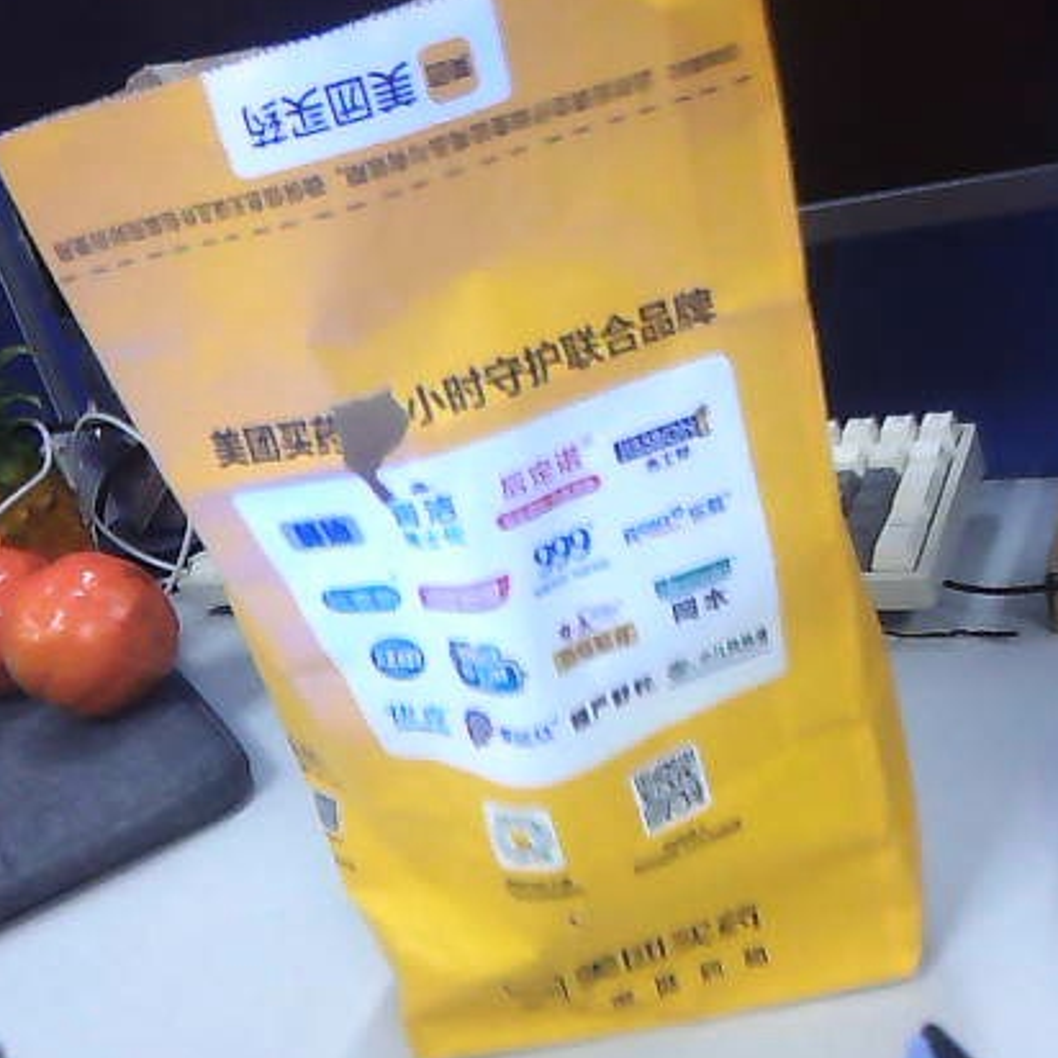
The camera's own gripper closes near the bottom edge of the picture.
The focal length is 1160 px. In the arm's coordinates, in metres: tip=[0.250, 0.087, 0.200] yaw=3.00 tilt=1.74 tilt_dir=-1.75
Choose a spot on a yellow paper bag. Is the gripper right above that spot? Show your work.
Yellow paper bag: pixel (530, 494)
Going straight down, the gripper lands: below the picture
Offset right in the picture ≈ -0.002 m
Offset up in the picture ≈ 0.161 m
Picture right, in the arm's axes = (cos(yaw), sin(yaw)) = (cos(3.00), sin(3.00)) = (-0.990, 0.141)
Picture up, in the arm's axes = (-sin(yaw), cos(yaw)) = (-0.141, -0.990)
Move = offset right · picture right + offset up · picture up = -0.002 · (-0.990, 0.141) + 0.161 · (-0.141, -0.990) = (-0.021, -0.160) m
Goal = tip + move = (0.250, 0.087) + (-0.021, -0.160) = (0.229, -0.073) m
Distance to move = √((-0.021)² + (-0.160)²) = 0.161 m
Lined up (within 0.02 m)? 0.161 ≥ 0.02, so no
